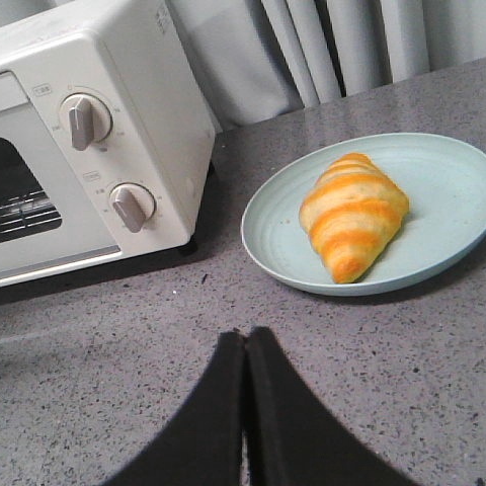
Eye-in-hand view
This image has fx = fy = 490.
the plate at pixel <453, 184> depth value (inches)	15.6
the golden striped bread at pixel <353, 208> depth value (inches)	14.0
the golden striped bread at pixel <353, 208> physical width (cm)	7.7
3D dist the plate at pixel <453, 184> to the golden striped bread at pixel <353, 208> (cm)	9.9
